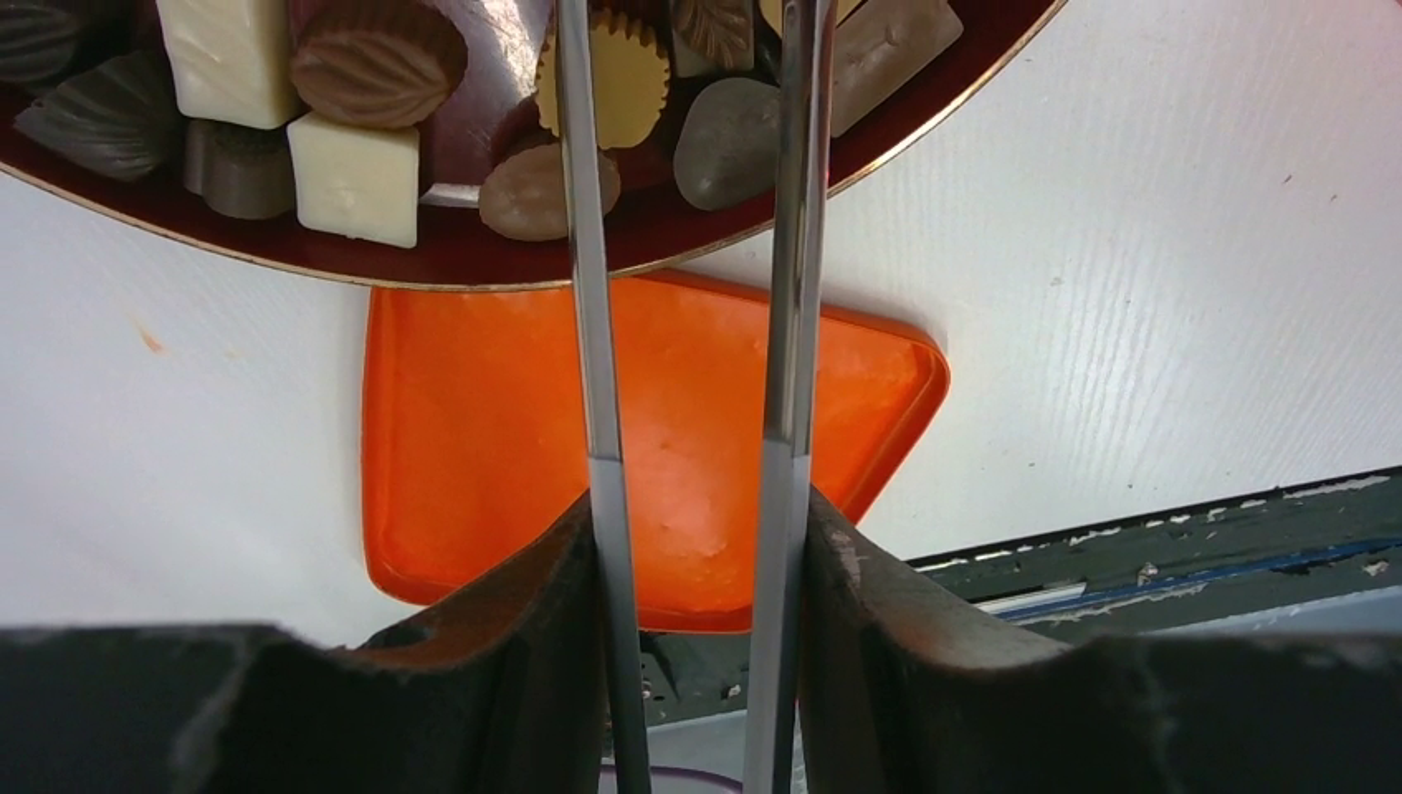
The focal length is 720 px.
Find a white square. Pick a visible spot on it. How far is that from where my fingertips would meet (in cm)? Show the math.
Where the fingertips would meet: at (702, 489), depth ≈ 14.9 cm
White square: at (352, 164), depth ≈ 16.3 cm
Forward = object depth − fingertip depth = 16.3 − 14.9 = 1.4 cm
Right of the fingertips ≈ -8.0 cm
Down from the fingertips ≈ -7.2 cm
Total distance = √(forward² + right² + down²) = √(1.4² + (-8.0)² + (-7.2)²) = 10.9 cm
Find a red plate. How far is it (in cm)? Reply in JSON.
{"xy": [663, 232], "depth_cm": 18.1}
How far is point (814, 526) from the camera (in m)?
0.113
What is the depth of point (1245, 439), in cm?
30.2
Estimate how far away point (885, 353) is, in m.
0.242
